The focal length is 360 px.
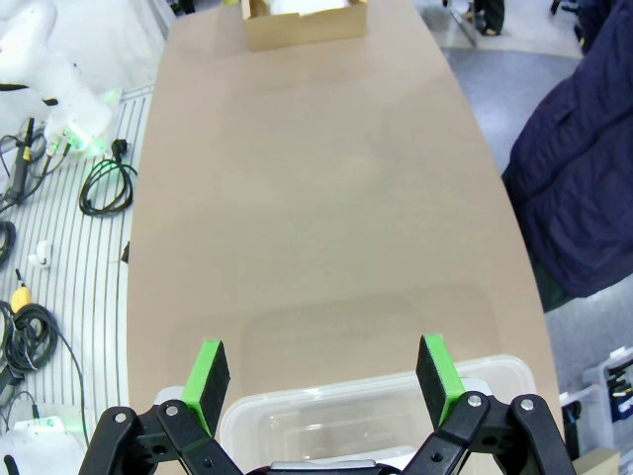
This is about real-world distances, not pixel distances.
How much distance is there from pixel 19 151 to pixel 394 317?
3.407 ft

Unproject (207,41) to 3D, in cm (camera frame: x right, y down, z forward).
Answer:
(-24.8, -46.2, 70.1)

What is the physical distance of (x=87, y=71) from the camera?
1.582 m

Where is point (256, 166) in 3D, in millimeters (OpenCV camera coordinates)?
(-95, -124, 556)

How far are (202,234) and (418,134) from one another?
1.242 ft

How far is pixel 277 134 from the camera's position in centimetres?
57.7

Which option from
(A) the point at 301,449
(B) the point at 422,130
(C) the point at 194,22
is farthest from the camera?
(C) the point at 194,22

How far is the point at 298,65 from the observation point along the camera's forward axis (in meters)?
0.639

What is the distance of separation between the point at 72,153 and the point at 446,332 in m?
0.921

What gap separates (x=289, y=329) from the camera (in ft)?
1.504

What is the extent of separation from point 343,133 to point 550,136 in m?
0.364

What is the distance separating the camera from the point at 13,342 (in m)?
0.566

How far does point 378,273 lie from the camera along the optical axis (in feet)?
1.567

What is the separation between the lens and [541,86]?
1781 mm

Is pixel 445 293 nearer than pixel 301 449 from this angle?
No

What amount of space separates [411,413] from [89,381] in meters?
0.588

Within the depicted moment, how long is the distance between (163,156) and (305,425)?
1.595 feet

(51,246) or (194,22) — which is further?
(194,22)

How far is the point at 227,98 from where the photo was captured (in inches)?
24.41

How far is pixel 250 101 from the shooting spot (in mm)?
611

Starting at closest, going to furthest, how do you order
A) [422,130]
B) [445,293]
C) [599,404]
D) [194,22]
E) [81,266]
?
1. [445,293]
2. [422,130]
3. [81,266]
4. [194,22]
5. [599,404]

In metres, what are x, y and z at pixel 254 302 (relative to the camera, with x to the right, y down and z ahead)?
(-0.083, 0.076, 0.475)

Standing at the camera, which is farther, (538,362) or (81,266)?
(81,266)
